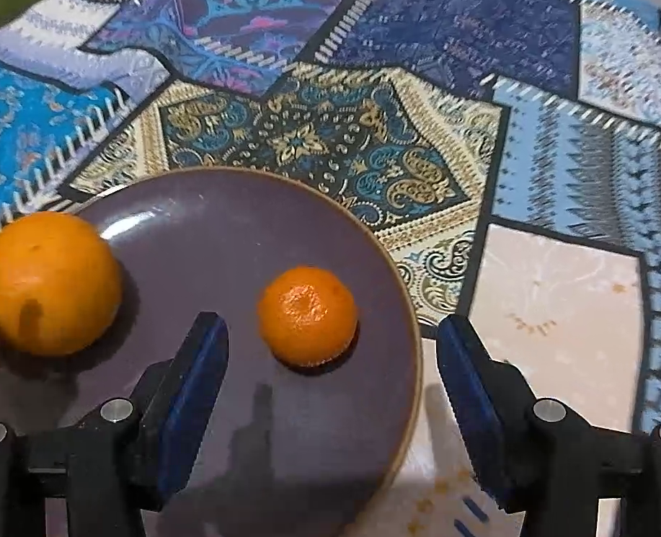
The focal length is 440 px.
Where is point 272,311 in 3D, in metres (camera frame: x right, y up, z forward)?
(-0.021, -0.016, 0.162)

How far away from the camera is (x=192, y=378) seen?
3.47 inches

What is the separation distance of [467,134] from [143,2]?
1.015 feet

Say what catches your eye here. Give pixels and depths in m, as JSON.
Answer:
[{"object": "large orange", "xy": [52, 282], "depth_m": 0.151}, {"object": "mandarin", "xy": [308, 314], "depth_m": 0.159}, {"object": "plate", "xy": [228, 460], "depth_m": 0.157}]

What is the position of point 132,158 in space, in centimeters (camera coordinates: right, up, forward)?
(-12.2, 6.5, 24.8)

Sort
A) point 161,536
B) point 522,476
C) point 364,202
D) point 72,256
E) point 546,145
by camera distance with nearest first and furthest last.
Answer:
point 522,476
point 161,536
point 72,256
point 364,202
point 546,145

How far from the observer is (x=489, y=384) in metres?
0.087

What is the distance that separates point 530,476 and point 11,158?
0.333m

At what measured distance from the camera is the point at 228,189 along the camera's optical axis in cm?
21.7

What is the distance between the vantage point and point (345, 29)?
1.079ft

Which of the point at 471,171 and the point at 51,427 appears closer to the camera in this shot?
the point at 51,427

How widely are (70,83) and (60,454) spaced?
12.88 inches

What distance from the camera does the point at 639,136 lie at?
0.873ft

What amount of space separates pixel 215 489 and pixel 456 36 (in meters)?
0.328

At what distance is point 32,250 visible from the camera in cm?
15.2

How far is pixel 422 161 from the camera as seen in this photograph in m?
0.250

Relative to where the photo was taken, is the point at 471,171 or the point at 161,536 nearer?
the point at 161,536

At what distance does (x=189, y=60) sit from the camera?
0.992 feet
